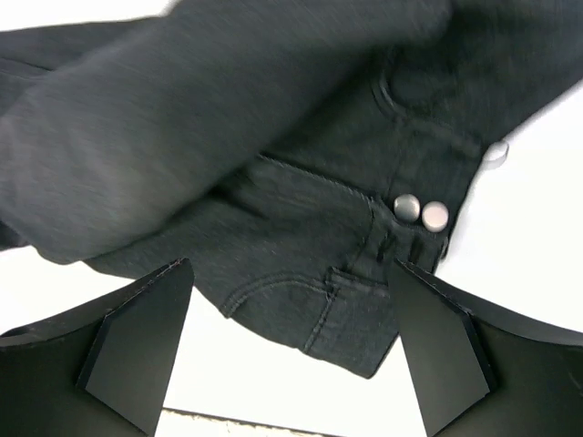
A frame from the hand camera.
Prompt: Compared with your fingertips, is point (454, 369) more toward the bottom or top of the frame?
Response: bottom

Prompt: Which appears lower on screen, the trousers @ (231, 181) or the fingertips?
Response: the fingertips

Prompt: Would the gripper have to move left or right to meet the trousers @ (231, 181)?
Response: left

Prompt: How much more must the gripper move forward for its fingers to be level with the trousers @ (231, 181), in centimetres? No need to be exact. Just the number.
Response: 11

